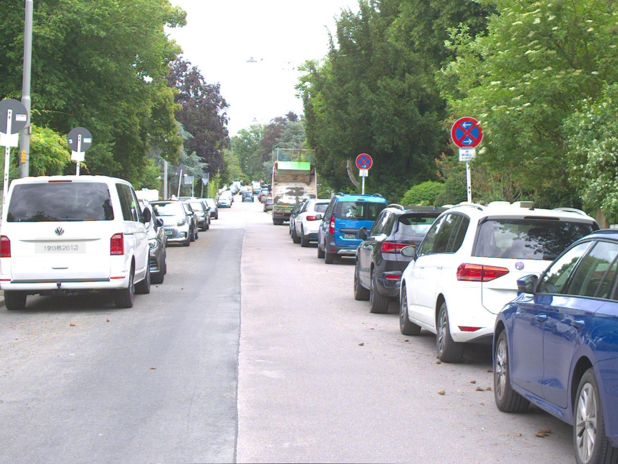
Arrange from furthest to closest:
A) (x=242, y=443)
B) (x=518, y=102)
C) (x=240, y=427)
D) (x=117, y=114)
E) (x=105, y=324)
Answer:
(x=117, y=114)
(x=518, y=102)
(x=105, y=324)
(x=240, y=427)
(x=242, y=443)

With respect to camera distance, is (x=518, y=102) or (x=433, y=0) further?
(x=433, y=0)

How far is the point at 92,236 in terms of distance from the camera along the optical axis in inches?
737

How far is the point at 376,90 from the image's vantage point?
57.0 m

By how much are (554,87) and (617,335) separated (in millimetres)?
16073

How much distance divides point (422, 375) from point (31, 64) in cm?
2676

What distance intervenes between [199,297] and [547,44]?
756 cm

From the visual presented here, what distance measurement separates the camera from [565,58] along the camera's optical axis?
25876 millimetres

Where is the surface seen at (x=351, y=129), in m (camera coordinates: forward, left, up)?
(58.48, -1.86, 4.50)

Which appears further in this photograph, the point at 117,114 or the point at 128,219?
the point at 117,114

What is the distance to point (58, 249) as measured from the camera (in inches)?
738

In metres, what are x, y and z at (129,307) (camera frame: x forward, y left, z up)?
(19.38, 2.64, -1.09)

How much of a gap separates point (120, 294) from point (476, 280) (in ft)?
26.0

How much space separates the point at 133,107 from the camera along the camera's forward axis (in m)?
47.8

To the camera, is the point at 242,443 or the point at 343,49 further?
the point at 343,49

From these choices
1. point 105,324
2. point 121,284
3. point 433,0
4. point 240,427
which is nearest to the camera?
point 240,427

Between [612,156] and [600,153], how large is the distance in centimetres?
75

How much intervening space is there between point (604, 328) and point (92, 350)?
7.56 m

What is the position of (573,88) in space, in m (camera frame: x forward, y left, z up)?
(23.41, -4.65, 2.51)

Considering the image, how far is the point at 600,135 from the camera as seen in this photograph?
72.3 ft

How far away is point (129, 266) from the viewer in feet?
61.8

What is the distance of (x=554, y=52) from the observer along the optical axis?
2302cm

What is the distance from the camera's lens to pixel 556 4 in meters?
23.2
